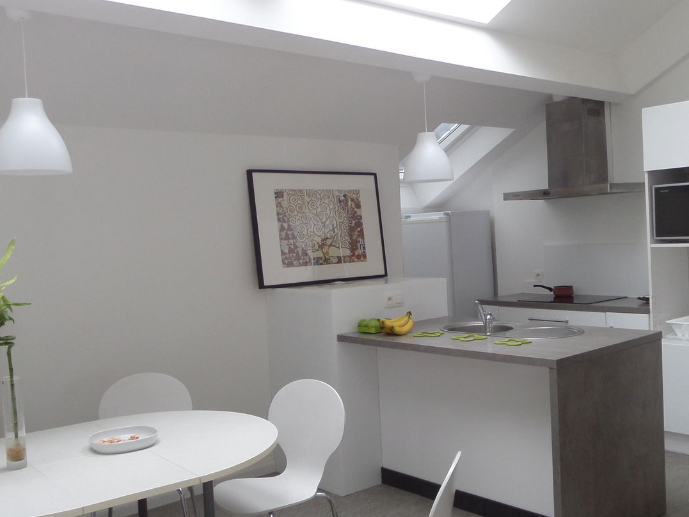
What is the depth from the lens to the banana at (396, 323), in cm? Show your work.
Opposite edges: (382, 330), (413, 321)
Real span across the view ≈ 18.7 cm
Span in pixels = √((413 - 382)² + (330 - 321)²) = 32 px
Focal length ≈ 710 px
Depth = focal length × real span / span in pixels = 710 × 18.7 / 32 = 414.9 cm
